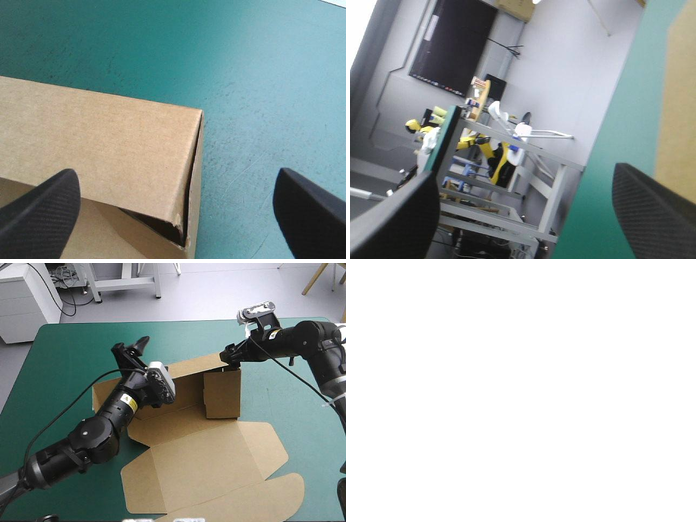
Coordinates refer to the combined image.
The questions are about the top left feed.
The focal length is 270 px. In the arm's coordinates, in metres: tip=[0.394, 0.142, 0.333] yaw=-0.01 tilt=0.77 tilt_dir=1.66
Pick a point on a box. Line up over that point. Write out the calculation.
Box: at (108, 140)
Spot straight below the gripper: (180, 197)
Error right in the picture ≈ -0.051 m
Error up in the picture ≈ 0.039 m
Picture right, in the arm's axes = (cos(yaw), sin(yaw)) = (cos(-0.01), sin(-0.01)) = (1.000, -0.010)
Picture up, in the arm's axes = (-sin(yaw), cos(yaw)) = (0.010, 1.000)
Move = error right · picture right + error up · picture up = -0.051 · (1.000, -0.010) + 0.039 · (0.010, 1.000) = (-0.051, 0.040) m
Goal = tip + move = (0.394, 0.142) + (-0.051, 0.040) = (0.343, 0.182) m
Length of the move = √((-0.051)² + 0.040²) = 0.065 m
Lined up before moving (within 0.02 m)? 0.065 ≥ 0.02, so no
